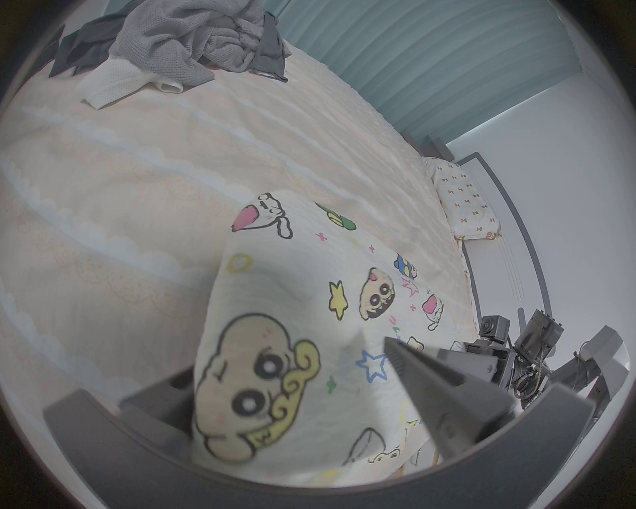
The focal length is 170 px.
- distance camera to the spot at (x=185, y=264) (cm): 9.0
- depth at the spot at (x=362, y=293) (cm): 12.5
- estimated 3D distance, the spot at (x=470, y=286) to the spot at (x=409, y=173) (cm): 74.6
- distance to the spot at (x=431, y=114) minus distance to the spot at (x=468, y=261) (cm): 14.7
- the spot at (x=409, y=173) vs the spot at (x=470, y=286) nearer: spot at (x=409, y=173)
